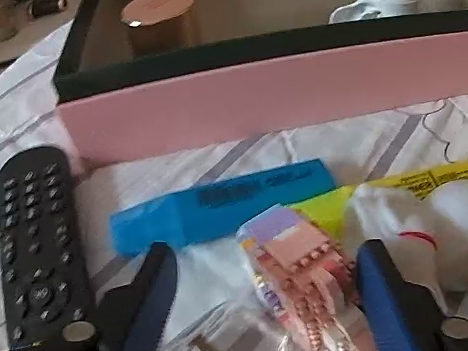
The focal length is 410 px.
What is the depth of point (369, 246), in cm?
10.5
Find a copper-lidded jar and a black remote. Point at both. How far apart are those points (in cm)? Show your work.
Copper-lidded jar: at (159, 19), depth: about 21.7 cm
Black remote: at (36, 247), depth: about 15.7 cm
Difference in the image plane: about 12.2 cm
Depth difference = 21.7 - 15.7 = 6.0 cm
Total distance = sqrt(difference in the image plane^2 + depth difference^2) = sqrt(12.2^2 + 6.0^2) = 13.6 cm
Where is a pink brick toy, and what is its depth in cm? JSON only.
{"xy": [307, 274], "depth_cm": 11.1}
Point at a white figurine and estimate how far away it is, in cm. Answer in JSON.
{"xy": [445, 232], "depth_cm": 12.6}
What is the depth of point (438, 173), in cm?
17.9
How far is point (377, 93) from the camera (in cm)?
21.9
